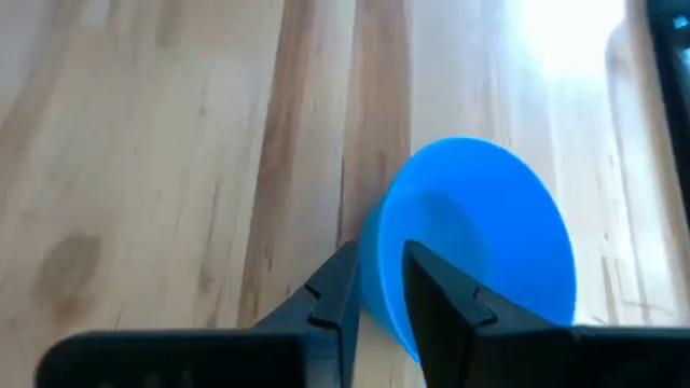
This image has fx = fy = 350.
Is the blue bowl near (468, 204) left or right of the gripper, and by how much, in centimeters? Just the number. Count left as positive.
-5.3
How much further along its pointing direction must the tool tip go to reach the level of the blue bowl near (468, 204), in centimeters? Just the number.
8.0
